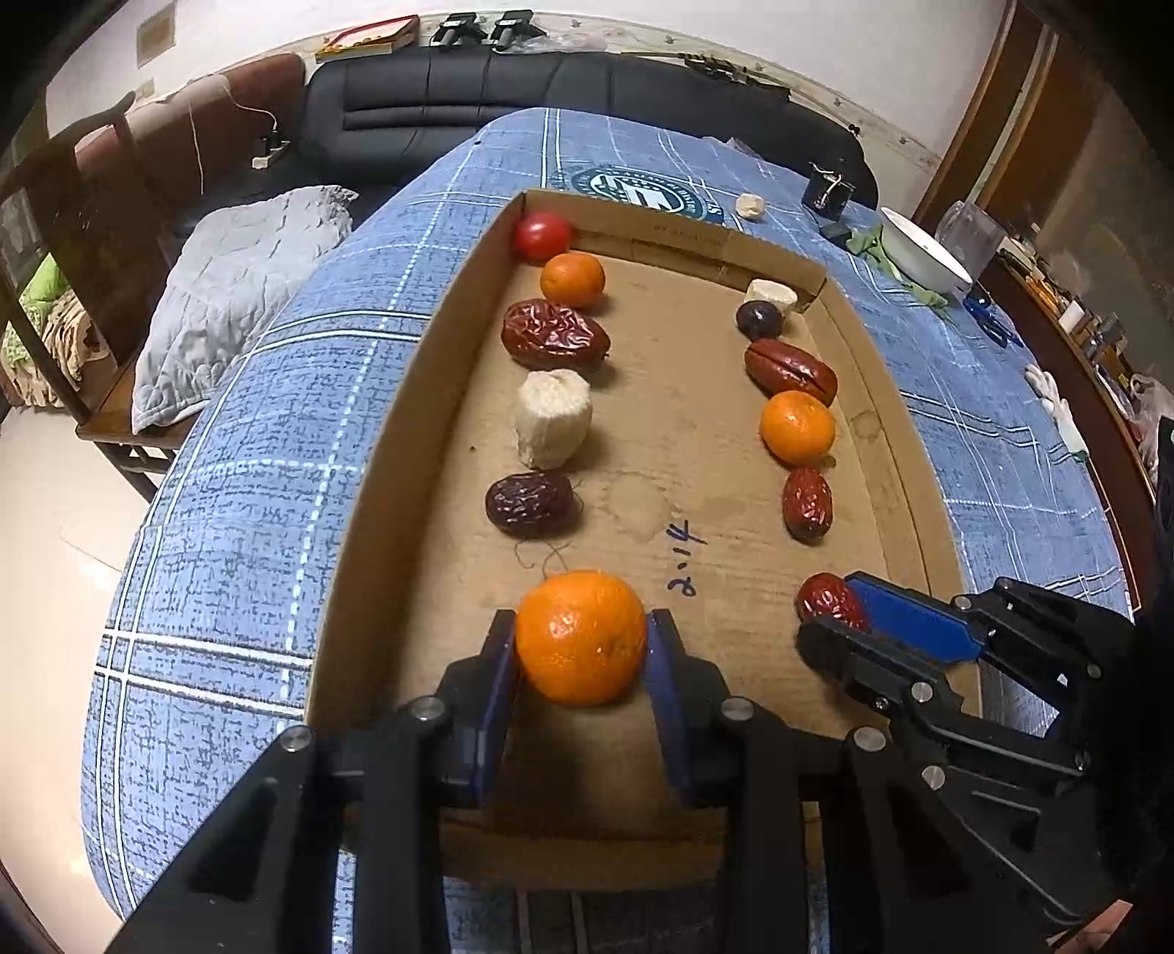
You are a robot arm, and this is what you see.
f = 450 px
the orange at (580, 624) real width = 3.2 cm
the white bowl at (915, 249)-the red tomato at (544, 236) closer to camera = the red tomato
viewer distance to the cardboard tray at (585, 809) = 10.3 cm
